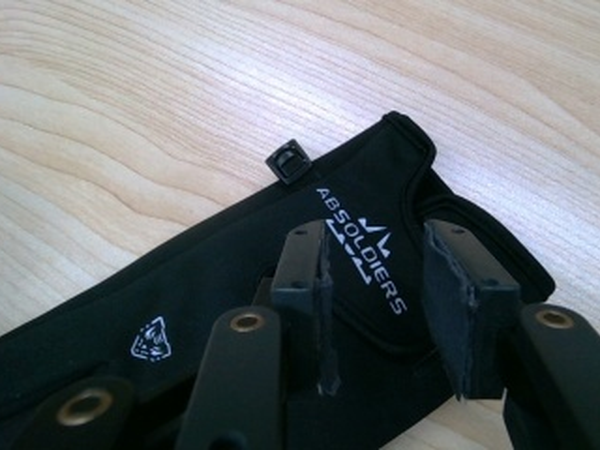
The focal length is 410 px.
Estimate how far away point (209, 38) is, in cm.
18.9
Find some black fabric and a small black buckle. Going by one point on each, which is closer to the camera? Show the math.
Black fabric: pixel (126, 332), depth ≈ 13.2 cm
Small black buckle: pixel (287, 162), depth ≈ 16.0 cm
Comparison: 13.2 < 16.0
Closer: black fabric
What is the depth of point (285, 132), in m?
0.171
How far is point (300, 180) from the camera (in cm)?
15.7
